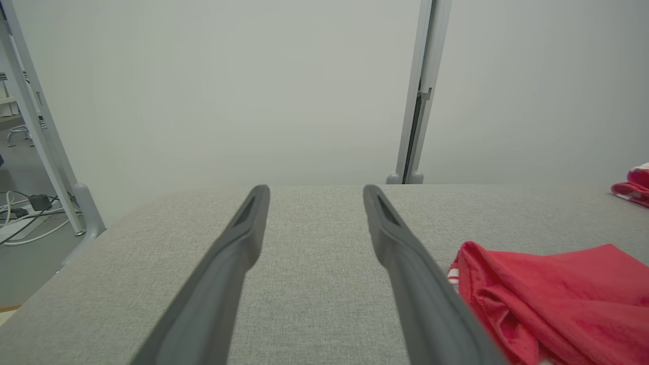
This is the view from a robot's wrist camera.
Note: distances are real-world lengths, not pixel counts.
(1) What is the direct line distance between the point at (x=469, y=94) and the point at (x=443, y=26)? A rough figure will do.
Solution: Roughly 21 centimeters in a straight line.
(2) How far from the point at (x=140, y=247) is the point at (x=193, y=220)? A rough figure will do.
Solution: The distance is about 7 centimeters.
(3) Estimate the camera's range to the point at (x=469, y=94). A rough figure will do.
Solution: The point at (x=469, y=94) sits about 71 centimeters away.
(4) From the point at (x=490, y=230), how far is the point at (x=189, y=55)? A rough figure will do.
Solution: Looks like 76 centimeters.
